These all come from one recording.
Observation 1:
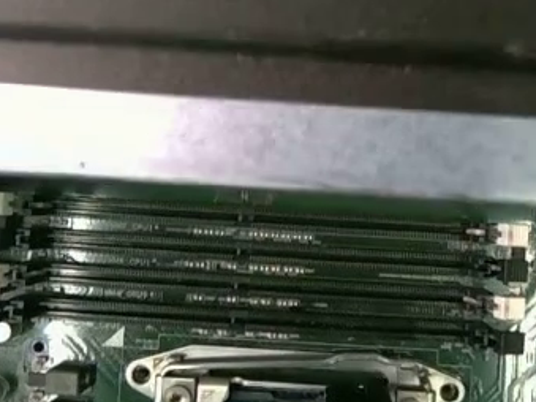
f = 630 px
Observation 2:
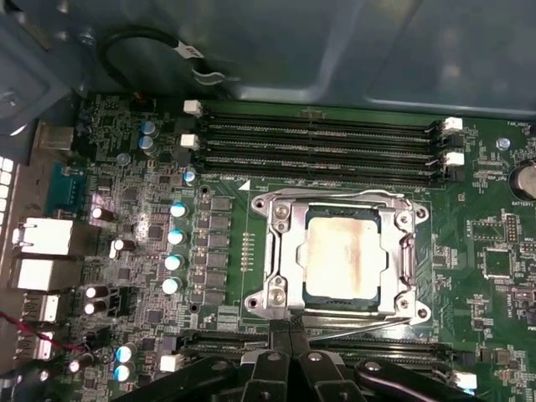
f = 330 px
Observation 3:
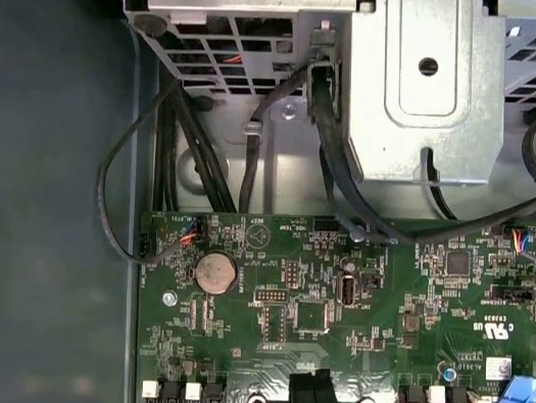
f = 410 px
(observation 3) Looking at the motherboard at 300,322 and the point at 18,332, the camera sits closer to the point at 18,332.
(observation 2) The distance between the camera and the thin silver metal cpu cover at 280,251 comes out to 182 mm.
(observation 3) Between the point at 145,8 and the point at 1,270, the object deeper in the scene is the point at 145,8.
